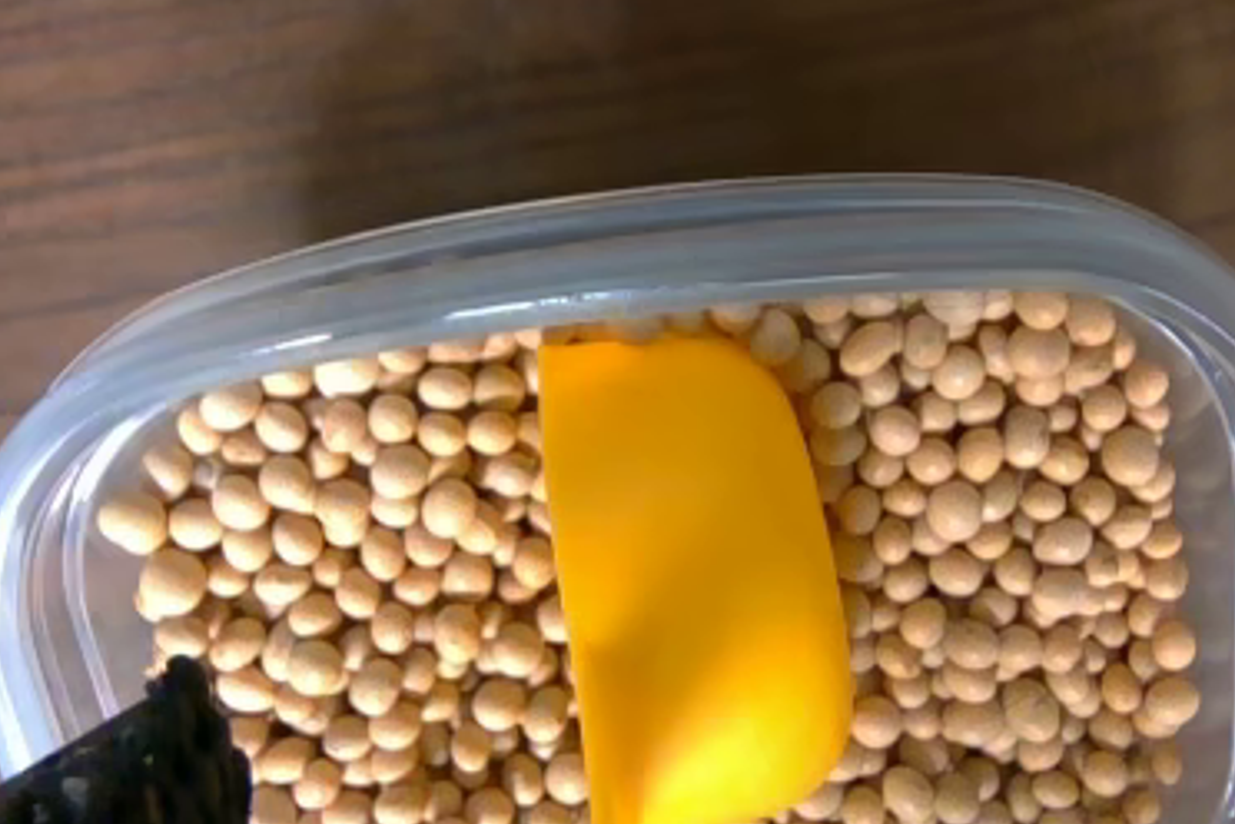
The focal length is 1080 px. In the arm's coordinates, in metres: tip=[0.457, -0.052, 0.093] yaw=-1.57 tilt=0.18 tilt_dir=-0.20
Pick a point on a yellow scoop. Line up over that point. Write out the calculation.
Yellow scoop: pixel (688, 519)
Spot straight below the gripper: (729, 581)
Error right in the image ≈ -0.004 m
Error up in the image ≈ 0.007 m
Image right, in the arm's axes = (cos(yaw), sin(yaw)) = (cos(-1.57), sin(-1.57)) = (0.001, -1.000)
Image up, in the arm's axes = (-sin(yaw), cos(yaw)) = (1.000, 0.001)
Move = error right × image right + error up × image up = -0.004 × (0.001, -1.000) + 0.007 × (1.000, 0.001) = (0.007, 0.004) m
Target = tip + move = (0.457, -0.052) + (0.007, 0.004) = (0.464, -0.048) m
Distance to move = √(0.007² + 0.004²) = 0.008 m
Lined up already (within 0.02 m)? 0.008 < 0.02, so yes
